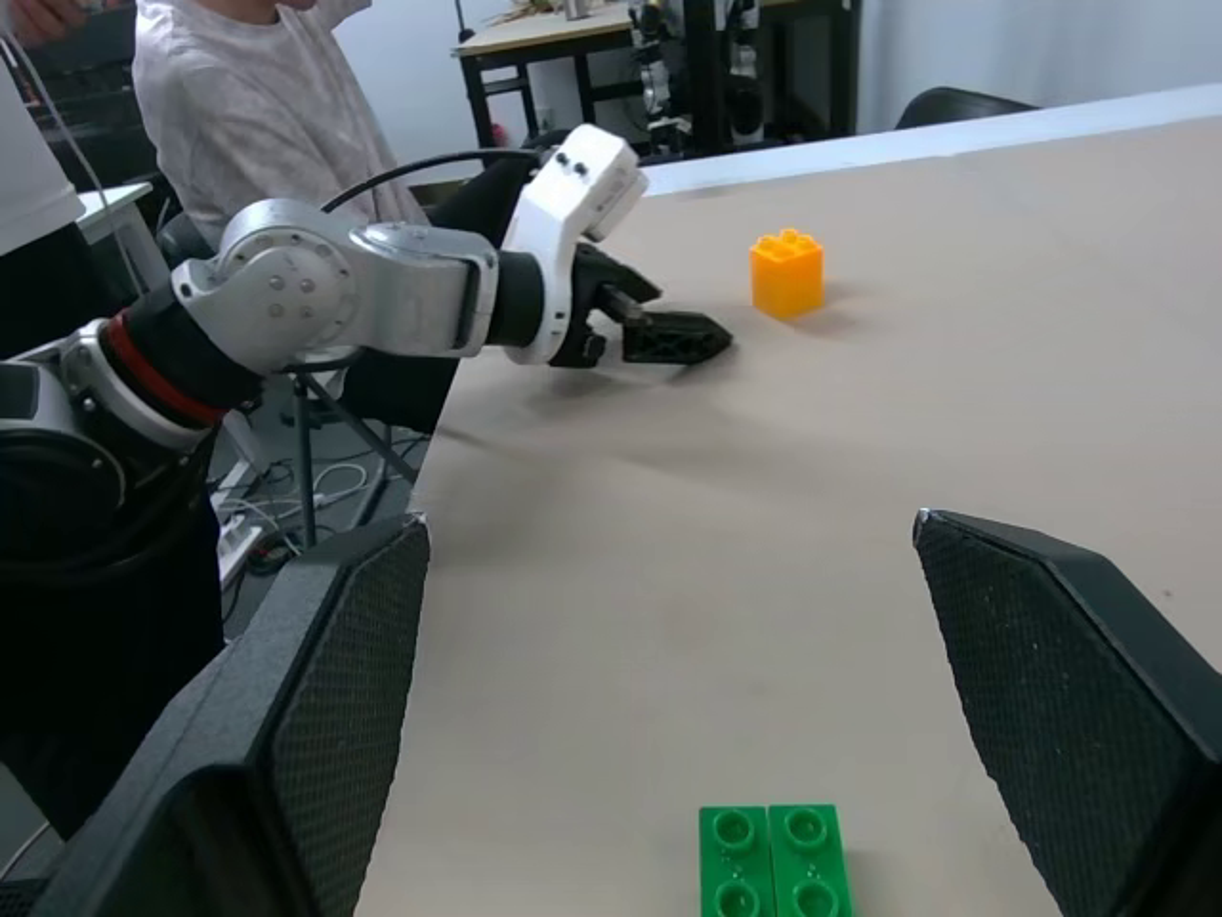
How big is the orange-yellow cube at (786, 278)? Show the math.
Real size ~ 5.9 cm
Edges: (786, 230), (786, 318)
Size in the image = 318 - 230 = 88 px
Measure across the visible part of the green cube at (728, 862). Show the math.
Real size ~ 1.7 cm
Edges: (702, 863), (769, 861)
Size in the image = sqrt((769 - 702)**2 + (863 - 861)**2) = 67 px
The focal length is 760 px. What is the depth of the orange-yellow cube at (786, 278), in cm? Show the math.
Depth = focal length * real size / size in the image = 760 * 5.9 / 88 = 51.0 cm
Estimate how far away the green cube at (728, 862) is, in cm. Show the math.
Depth = focal length * real size / size in the image = 760 * 1.7 / 67 = 19.3 cm
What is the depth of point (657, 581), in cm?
31.1
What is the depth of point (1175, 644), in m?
0.065
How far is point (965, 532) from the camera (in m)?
0.089
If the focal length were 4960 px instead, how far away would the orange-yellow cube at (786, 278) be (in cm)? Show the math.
Depth = focal length * real size / size in the image = 4960 * 5.9 / 88 = 332.5 cm
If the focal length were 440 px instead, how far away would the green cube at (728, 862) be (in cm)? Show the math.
Depth = focal length * real size / size in the image = 440 * 1.7 / 67 = 11.2 cm
